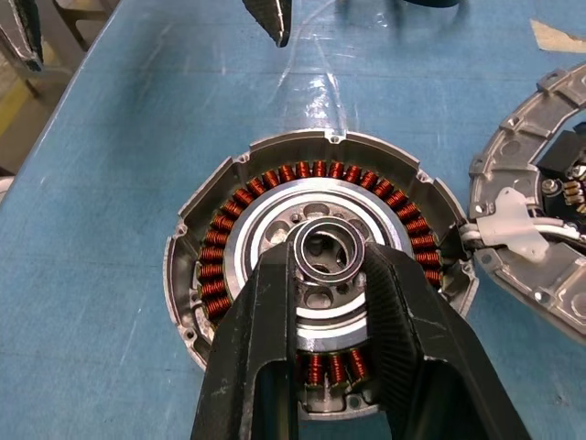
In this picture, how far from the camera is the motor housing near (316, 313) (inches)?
3.9 inches
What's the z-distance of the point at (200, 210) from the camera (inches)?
4.8 inches
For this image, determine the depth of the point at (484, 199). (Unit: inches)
4.4 inches
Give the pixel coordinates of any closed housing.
not found
